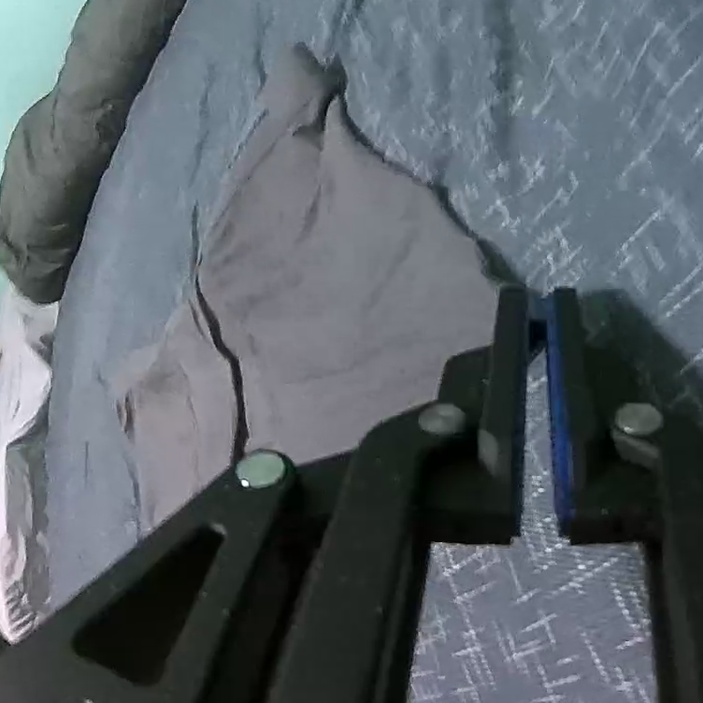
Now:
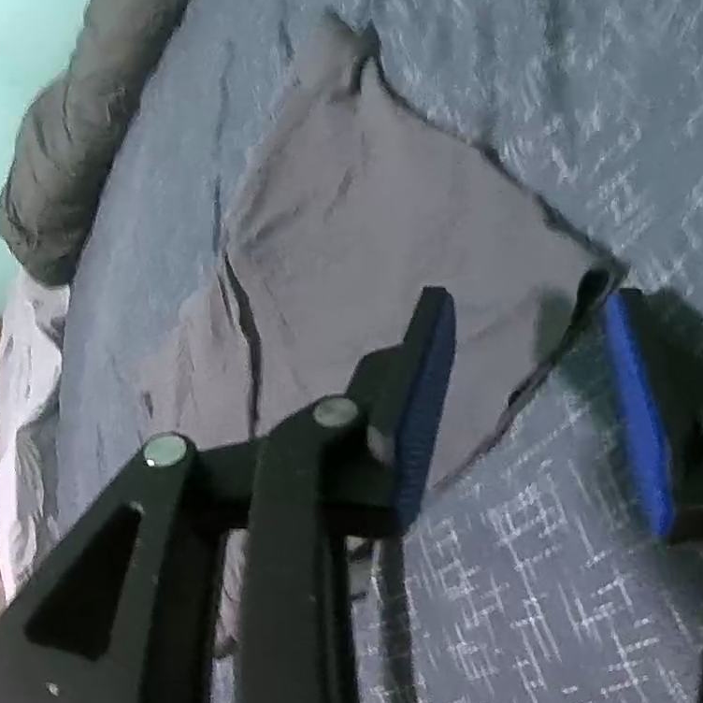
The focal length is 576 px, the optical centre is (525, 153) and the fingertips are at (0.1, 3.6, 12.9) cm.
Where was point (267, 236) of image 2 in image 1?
[236, 260]
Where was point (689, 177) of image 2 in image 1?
[620, 232]
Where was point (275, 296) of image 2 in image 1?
[241, 318]
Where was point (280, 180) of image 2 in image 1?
[249, 209]
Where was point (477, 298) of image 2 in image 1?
[424, 336]
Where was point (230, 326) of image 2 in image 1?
[207, 344]
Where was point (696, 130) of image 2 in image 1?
[629, 184]
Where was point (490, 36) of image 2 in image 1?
[446, 77]
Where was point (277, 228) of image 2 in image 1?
[245, 254]
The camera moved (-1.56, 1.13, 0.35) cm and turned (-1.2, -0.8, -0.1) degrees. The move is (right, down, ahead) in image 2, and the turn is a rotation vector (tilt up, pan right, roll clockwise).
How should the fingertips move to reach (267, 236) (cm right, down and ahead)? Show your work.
Same point in image 1: (236, 260)
Lens distortion: too large to triangulate
Depth ≈ 27.8 cm
Right of the camera ≈ -13.5 cm
Down from the camera ≈ 4.3 cm
From the fingertips = (right, down, depth) − fingertips = (-13.5, 4.3, 27.8) − (0.1, 3.6, 12.9) = (-13.6, 0.7, 14.9) cm
Between the fingers? no
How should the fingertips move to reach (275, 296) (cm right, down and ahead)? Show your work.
Same point in image 1: (241, 318)
Lens distortion: too large to triangulate
Depth ≈ 25.6 cm
Right of the camera ≈ -12.2 cm
Down from the camera ≈ 7.0 cm
From the fingertips = (right, down, depth) − fingertips = (-12.2, 7.0, 25.6) − (0.1, 3.6, 12.9) = (-12.3, 3.4, 12.7) cm
Between the fingers? no
